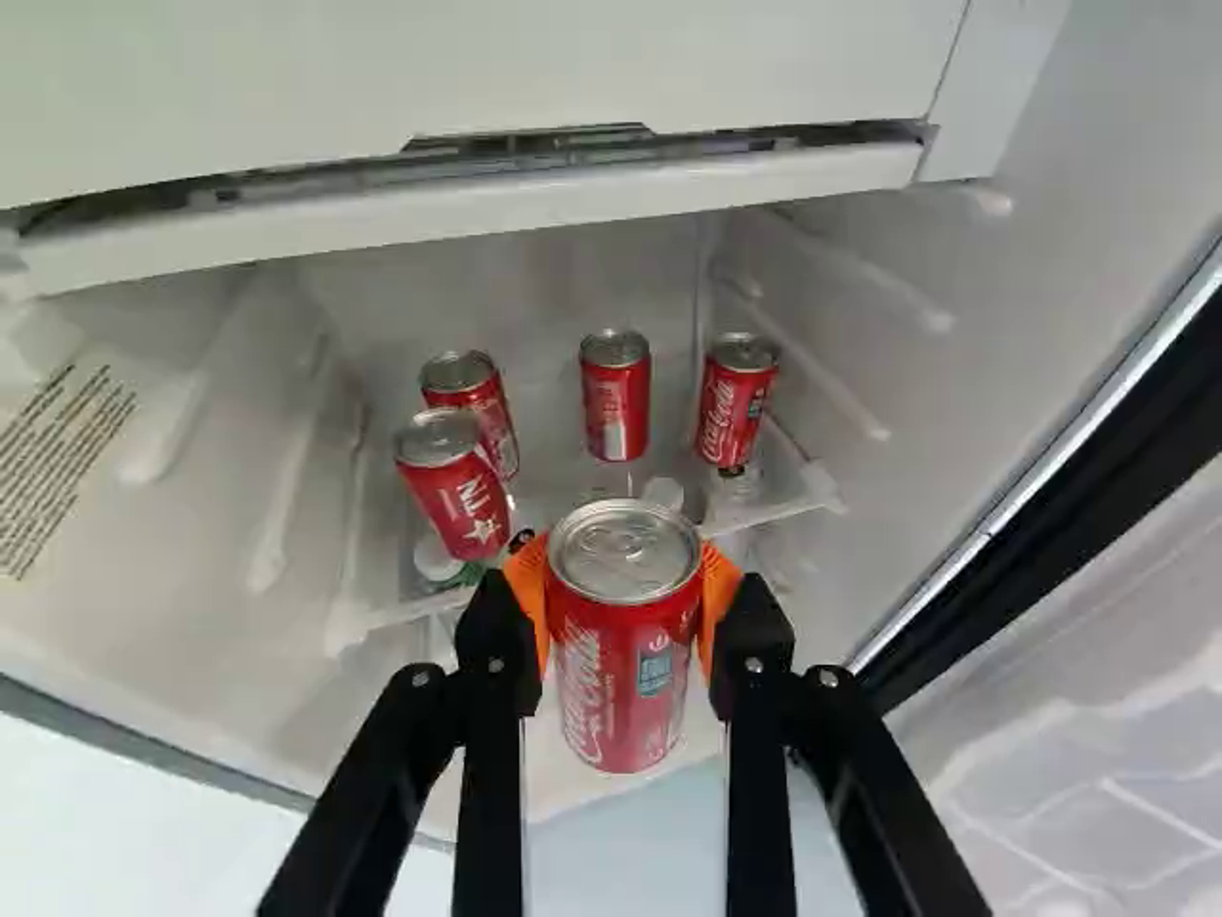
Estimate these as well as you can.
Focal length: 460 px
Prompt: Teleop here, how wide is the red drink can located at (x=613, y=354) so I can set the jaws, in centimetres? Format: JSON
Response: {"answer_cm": 5.9}

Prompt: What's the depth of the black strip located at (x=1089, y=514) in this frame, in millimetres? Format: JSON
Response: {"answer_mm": 222}

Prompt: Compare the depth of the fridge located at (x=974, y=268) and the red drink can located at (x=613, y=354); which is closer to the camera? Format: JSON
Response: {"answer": "fridge"}

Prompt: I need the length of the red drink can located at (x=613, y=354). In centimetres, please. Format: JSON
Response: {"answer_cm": 11.6}

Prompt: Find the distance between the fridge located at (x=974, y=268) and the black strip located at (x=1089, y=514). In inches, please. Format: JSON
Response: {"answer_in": 5.4}

